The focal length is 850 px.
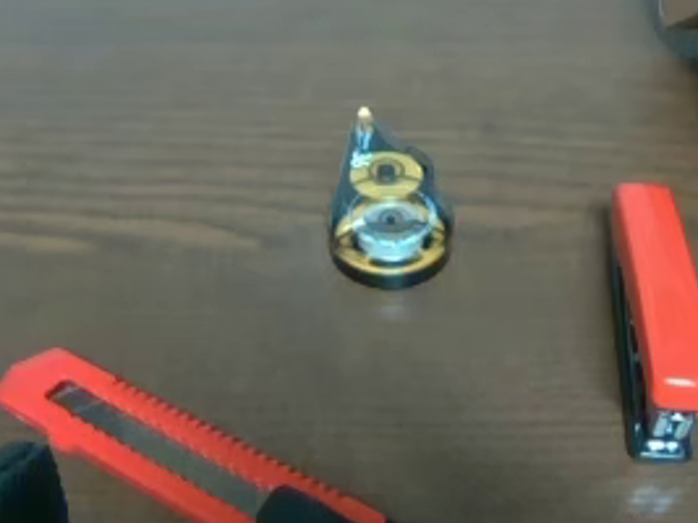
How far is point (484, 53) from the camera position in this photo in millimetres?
411

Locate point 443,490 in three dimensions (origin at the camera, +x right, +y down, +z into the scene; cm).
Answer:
(2.9, 6.7, 25.4)

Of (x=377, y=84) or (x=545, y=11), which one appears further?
(x=545, y=11)

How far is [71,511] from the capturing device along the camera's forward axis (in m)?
0.257

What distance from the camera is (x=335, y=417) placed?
0.897 ft

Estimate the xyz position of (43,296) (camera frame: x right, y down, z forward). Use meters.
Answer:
(-0.106, 0.012, 0.314)

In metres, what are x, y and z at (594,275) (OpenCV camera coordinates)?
(0.092, 0.005, 0.309)

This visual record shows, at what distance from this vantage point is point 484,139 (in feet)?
1.199

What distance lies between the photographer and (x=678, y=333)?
0.236 m

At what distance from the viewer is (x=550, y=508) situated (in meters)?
0.248

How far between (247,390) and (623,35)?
273mm

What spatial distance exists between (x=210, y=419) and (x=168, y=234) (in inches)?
3.42

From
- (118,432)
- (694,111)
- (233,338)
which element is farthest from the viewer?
(694,111)

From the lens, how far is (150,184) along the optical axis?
1.157ft

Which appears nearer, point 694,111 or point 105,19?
point 694,111

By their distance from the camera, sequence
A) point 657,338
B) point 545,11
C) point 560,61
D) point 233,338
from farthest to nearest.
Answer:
point 545,11 → point 560,61 → point 233,338 → point 657,338

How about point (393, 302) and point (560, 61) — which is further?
point (560, 61)

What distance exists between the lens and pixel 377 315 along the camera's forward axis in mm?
301

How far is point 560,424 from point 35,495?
0.197m

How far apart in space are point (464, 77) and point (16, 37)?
0.221 metres

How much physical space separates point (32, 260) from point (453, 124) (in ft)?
0.585

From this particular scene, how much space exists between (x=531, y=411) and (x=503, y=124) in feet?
0.492

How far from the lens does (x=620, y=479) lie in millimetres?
252
